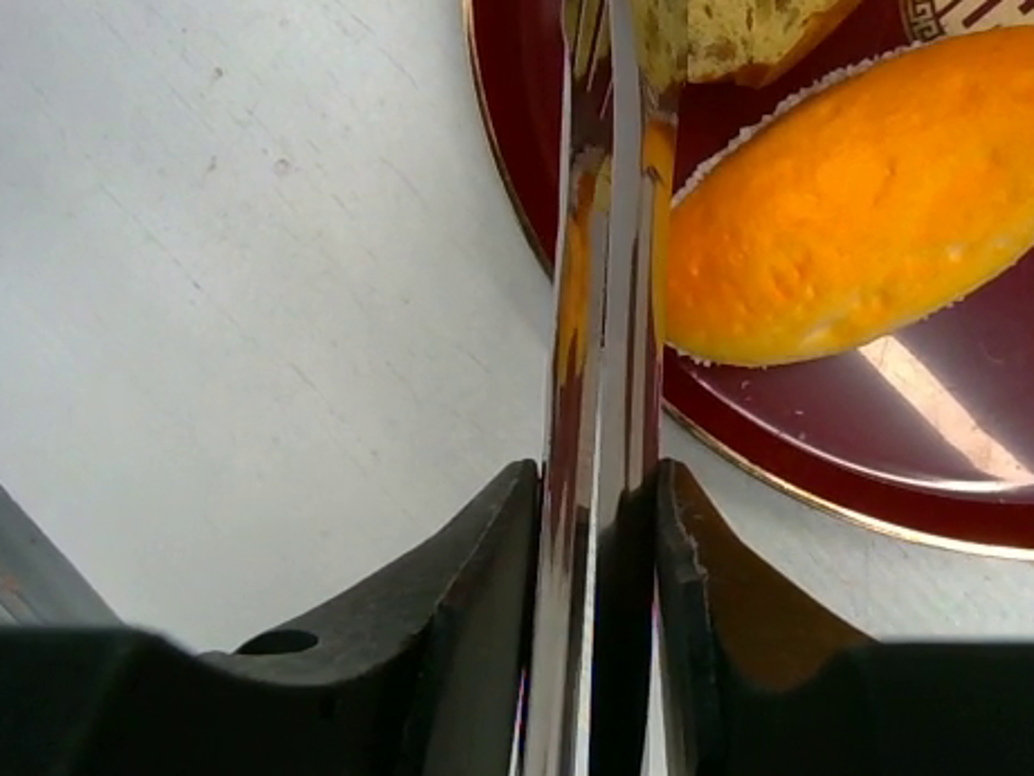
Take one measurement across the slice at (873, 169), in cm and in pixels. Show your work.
Physical size ≈ 5.7 cm
Edge pixels: (829, 80), (942, 305)
Size in the image = √((942 − 829)² + (305 − 80)²) = 252 px
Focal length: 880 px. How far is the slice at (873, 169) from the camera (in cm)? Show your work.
Depth = focal length × physical size ÷ size in the image = 880 × 5.7 ÷ 252 = 19.9 cm
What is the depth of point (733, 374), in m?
0.244
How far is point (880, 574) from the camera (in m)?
0.247
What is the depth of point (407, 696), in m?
0.066
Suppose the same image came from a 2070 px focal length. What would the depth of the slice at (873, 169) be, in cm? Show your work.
Depth = focal length × physical size ÷ size in the image = 2070 × 5.7 ÷ 252 = 46.8 cm
